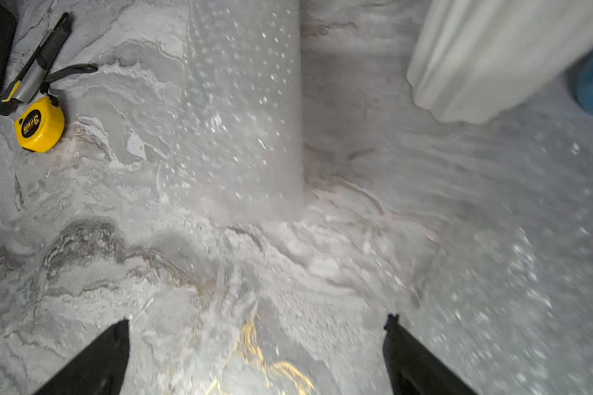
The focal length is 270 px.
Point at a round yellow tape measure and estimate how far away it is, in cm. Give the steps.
Location: (39, 127)
Opposite edges: (26, 110), (58, 140)
Size in pixels = √((58 − 26)² + (140 − 110)²) = 44 px
Physical size ≈ 5.3 cm
Distance from the camera = focal length × physical size ÷ size in pixels = 270 × 5.3 ÷ 44 = 32.5 cm
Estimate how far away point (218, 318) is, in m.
0.236
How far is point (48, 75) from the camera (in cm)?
36.0
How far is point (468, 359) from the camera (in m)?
0.181
